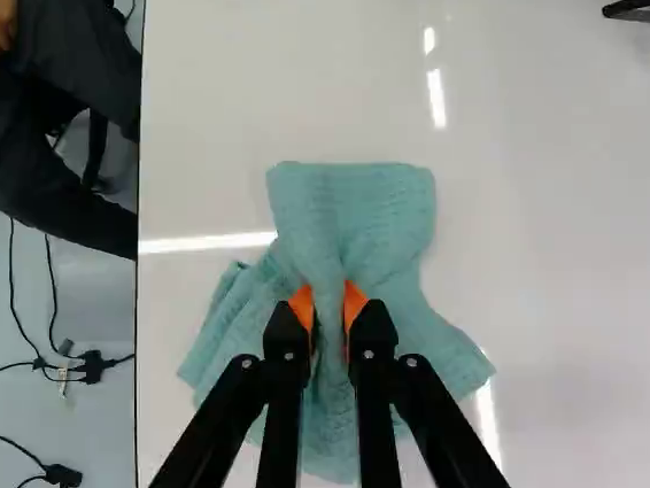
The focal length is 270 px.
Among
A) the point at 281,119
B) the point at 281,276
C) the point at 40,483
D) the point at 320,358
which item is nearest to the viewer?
the point at 320,358

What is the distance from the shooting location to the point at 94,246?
673mm

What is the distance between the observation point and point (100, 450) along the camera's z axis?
93.0cm

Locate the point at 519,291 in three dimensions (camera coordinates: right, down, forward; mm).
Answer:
(147, 36, 206)

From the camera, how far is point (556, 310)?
20.2 centimetres

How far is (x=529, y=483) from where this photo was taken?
18.0 cm

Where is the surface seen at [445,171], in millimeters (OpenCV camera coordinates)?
(99, -59, 225)

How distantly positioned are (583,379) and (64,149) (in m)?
1.640

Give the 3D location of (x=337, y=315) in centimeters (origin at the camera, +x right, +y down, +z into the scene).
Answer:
(0.6, 3.8, 14.6)

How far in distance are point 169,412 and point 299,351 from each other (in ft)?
0.468

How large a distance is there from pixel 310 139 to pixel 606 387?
0.960ft

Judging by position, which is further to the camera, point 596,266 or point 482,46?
point 482,46

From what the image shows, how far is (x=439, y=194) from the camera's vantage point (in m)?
0.221

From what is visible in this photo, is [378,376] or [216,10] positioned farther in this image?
[216,10]

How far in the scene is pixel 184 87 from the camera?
244mm

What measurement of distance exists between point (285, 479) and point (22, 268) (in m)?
1.514

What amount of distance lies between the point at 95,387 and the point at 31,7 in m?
1.106

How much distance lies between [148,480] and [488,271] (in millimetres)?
291

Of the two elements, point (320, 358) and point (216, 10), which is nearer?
point (320, 358)

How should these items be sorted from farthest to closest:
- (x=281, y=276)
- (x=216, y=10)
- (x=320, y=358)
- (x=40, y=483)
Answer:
1. (x=40, y=483)
2. (x=216, y=10)
3. (x=281, y=276)
4. (x=320, y=358)

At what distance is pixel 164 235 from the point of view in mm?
220

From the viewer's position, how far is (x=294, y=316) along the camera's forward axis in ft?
0.443

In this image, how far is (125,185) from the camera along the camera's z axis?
1.084m
